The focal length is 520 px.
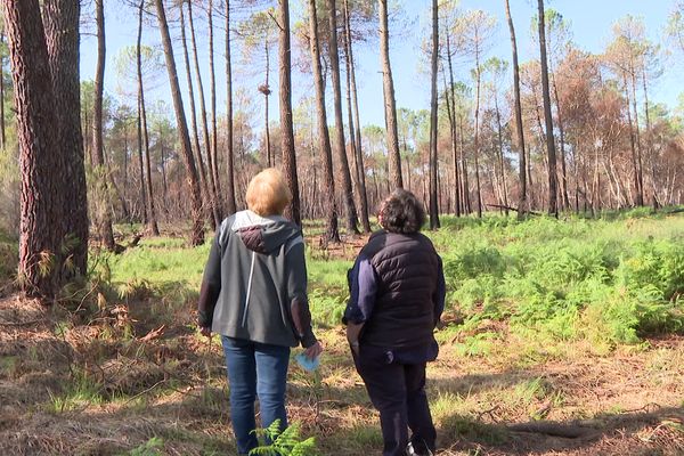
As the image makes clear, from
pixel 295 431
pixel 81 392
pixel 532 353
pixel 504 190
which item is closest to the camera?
pixel 295 431

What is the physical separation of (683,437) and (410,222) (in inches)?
77.2

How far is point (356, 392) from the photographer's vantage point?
405 centimetres

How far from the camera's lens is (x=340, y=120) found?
1597 centimetres

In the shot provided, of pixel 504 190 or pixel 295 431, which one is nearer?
pixel 295 431

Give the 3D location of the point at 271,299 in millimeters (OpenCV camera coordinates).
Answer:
(-342, 348, 2531)

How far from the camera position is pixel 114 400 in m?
3.70

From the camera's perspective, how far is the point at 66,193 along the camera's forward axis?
19.1ft

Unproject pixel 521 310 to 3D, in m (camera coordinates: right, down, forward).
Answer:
(1.94, 0.89, 5.60)

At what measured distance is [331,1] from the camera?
50.3 feet

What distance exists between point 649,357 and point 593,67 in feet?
99.7

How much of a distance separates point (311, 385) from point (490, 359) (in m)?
1.72

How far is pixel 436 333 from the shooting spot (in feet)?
18.4

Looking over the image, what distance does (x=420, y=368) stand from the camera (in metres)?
2.79

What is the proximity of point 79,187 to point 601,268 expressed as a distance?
635cm

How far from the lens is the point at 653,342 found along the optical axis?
4859 mm

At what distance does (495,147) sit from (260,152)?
73.2ft

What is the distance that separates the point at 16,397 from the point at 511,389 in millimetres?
3490

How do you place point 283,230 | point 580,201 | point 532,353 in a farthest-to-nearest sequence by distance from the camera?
point 580,201 → point 532,353 → point 283,230

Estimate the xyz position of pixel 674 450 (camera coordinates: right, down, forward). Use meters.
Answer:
(1.79, 1.20, 2.80)

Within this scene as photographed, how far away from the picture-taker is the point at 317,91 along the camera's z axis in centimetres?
1312

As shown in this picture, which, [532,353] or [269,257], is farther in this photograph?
[532,353]
